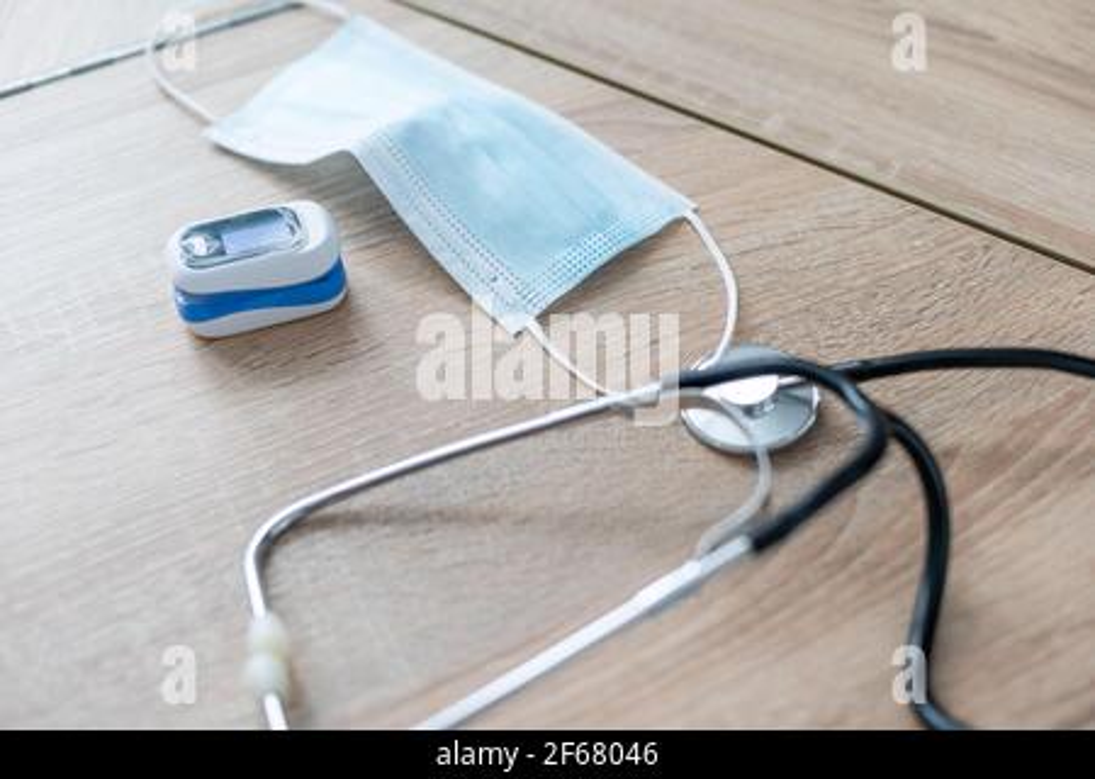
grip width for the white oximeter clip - 1.5in.
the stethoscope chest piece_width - 1.7in.
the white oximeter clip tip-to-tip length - 2.2in.
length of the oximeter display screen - 1.6in.
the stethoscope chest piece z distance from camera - 22.8in.
